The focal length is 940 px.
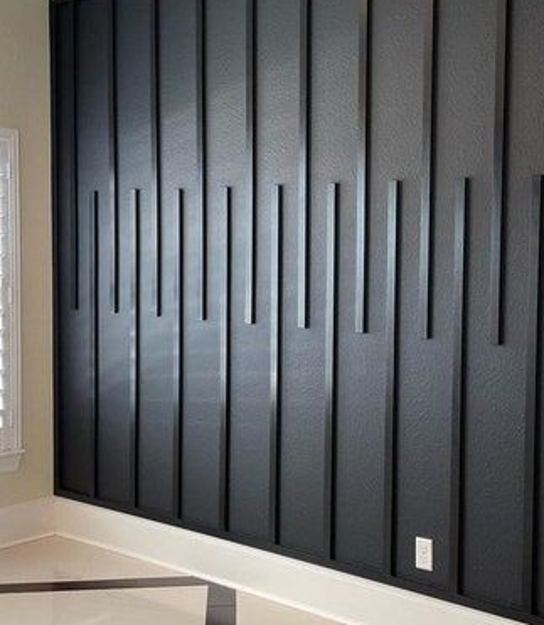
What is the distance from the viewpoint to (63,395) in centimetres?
463

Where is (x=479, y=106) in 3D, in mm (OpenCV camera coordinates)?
(685, -680, 3046)

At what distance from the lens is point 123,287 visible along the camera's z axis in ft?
14.0

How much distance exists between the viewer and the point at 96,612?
3712 mm

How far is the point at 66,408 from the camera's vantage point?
4618 millimetres

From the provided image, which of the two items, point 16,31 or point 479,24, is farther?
point 16,31

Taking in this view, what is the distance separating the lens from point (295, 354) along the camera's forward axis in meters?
3.64

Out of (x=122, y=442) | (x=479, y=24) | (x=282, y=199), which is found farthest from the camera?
(x=122, y=442)

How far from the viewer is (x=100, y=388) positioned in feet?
14.6

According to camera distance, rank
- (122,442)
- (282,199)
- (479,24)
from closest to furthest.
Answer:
(479,24), (282,199), (122,442)

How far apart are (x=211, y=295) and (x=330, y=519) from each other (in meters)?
1.03

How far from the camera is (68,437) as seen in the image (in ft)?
15.2

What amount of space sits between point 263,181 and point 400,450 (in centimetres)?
118

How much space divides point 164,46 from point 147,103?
0.26m

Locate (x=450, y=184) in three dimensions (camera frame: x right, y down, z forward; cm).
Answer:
(60, -43, 314)

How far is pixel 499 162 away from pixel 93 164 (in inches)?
82.5

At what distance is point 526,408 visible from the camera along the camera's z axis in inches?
118

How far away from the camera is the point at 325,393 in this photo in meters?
3.54

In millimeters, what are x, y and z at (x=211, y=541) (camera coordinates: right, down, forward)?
(-247, 947, 3997)

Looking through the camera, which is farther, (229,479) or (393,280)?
(229,479)

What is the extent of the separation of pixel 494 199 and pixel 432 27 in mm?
637

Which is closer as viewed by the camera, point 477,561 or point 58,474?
point 477,561

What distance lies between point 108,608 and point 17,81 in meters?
2.36
